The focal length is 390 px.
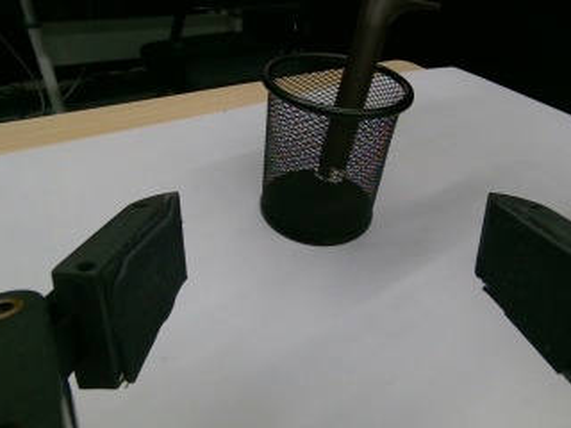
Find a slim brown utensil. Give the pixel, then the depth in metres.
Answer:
[357,81], 0.202 metres

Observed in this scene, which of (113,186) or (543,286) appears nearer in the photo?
(543,286)

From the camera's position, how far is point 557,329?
0.244 feet

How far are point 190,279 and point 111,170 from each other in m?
0.132

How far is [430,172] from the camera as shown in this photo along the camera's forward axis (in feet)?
1.122

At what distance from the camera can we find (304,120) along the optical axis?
0.208 m

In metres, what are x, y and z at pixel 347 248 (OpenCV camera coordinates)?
(0.041, 0.023, 0.258)

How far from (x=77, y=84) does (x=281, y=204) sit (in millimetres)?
1930

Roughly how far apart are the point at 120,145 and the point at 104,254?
0.292 m

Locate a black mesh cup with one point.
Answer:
[334, 152]

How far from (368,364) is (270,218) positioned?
0.117 meters

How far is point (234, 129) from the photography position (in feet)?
1.223

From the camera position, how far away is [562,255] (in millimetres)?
73

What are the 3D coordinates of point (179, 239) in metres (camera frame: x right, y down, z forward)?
(-0.027, 0.007, 0.100)

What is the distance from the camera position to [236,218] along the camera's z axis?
0.275 meters

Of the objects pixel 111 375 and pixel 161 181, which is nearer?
pixel 111 375

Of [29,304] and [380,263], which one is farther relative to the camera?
[380,263]

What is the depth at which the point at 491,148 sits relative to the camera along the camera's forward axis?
0.386 meters

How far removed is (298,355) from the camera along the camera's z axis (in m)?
0.196
